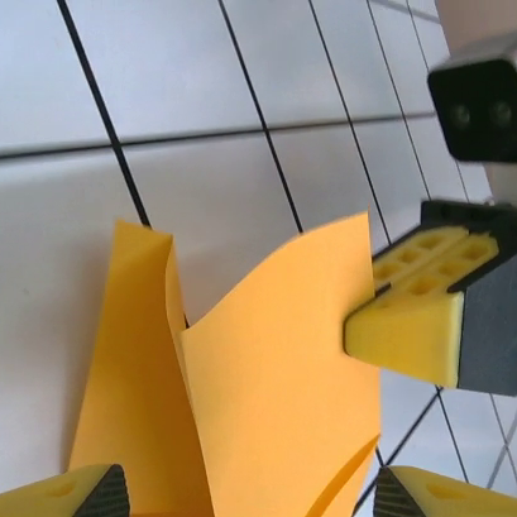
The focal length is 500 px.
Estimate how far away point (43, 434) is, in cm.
15.0
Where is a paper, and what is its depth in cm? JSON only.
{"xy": [244, 449], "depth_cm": 13.4}
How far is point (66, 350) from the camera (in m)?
0.160
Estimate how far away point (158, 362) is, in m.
0.171
